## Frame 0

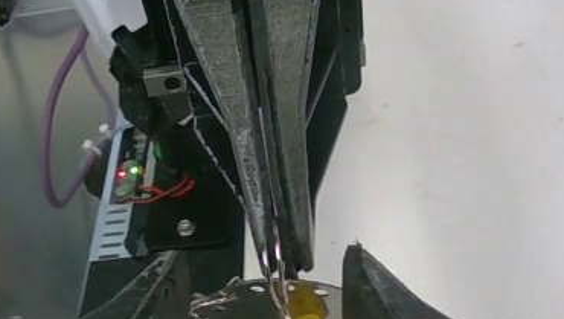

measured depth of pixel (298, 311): 174 millimetres
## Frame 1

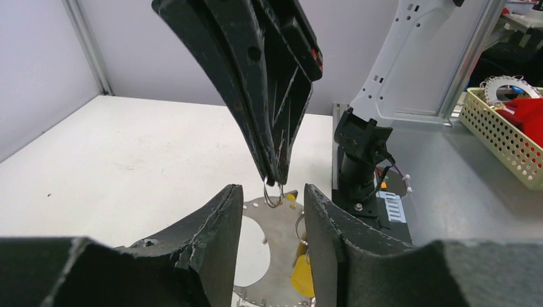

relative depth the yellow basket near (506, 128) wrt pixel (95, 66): -252 millimetres
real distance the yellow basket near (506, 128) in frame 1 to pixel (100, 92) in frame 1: 1106 millimetres
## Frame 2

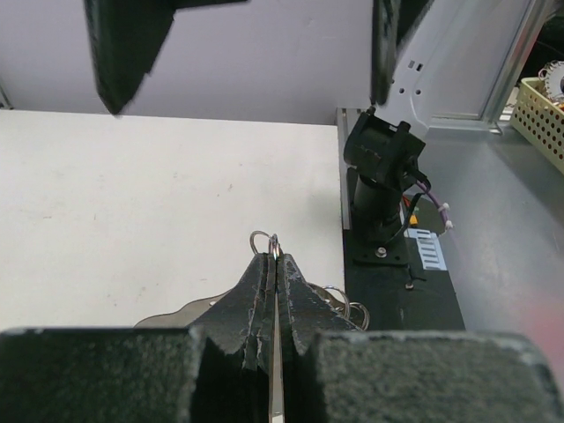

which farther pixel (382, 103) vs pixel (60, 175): Pixel (60, 175)
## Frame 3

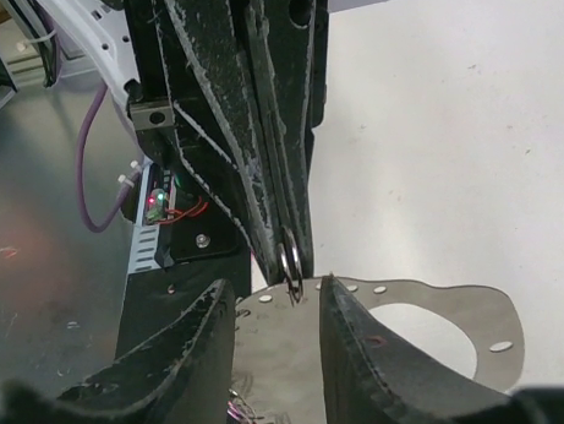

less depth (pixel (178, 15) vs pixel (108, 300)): Pixel (178, 15)
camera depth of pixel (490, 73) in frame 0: 598 millimetres
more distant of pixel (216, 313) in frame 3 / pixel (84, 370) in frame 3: Pixel (84, 370) in frame 3
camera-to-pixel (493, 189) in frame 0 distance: 513 millimetres
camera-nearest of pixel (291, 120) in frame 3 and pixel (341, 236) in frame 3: Pixel (291, 120) in frame 3
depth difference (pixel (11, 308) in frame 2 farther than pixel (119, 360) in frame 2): 387 millimetres
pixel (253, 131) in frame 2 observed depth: 696 millimetres
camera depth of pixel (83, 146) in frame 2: 655 millimetres
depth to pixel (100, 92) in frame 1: 884 millimetres
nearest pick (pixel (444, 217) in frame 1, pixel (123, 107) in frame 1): Pixel (444, 217) in frame 1
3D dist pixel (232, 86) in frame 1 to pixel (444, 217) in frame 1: 483 millimetres
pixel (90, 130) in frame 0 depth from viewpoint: 625 millimetres
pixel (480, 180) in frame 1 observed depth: 566 millimetres
